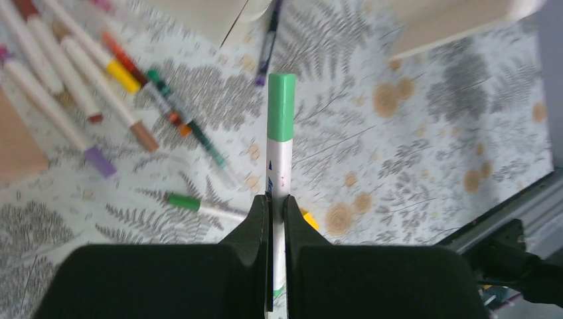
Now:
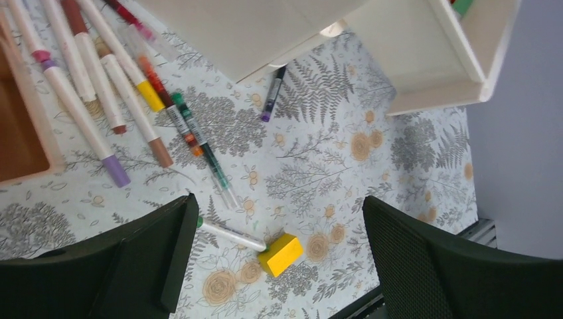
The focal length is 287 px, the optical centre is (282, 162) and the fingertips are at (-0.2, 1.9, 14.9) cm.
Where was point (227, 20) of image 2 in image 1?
out of view
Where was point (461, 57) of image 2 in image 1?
out of view
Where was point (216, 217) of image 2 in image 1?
[216, 198]
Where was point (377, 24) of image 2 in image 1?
out of view
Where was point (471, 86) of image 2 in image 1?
out of view
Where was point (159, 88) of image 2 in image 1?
[130, 67]
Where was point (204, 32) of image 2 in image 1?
out of view
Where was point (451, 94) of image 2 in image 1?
[471, 14]
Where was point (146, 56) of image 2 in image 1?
[110, 33]
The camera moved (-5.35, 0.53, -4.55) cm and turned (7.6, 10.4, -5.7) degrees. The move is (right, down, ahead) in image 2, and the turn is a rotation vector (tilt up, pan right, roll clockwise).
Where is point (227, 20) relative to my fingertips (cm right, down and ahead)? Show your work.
Match in image 1: out of view, so can't triangulate
Depth by eye ≈ 24.8 cm
Right of the camera ≈ -4.9 cm
Down from the camera ≈ -12.4 cm
From the fingertips = (right, down, depth) - fingertips = (-4.9, -12.4, 24.8) - (-0.2, 1.9, 14.9) = (-4.7, -14.3, 9.9) cm
Between the fingers? no
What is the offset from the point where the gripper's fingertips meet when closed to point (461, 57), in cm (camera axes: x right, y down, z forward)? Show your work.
Match in image 1: out of view, so can't triangulate
Depth by eye ≈ 19.4 cm
Right of the camera ≈ 12.3 cm
Down from the camera ≈ -7.2 cm
From the fingertips = (right, down, depth) - fingertips = (12.3, -7.2, 19.4) - (-0.2, 1.9, 14.9) = (12.5, -9.1, 4.5) cm
Between the fingers? no
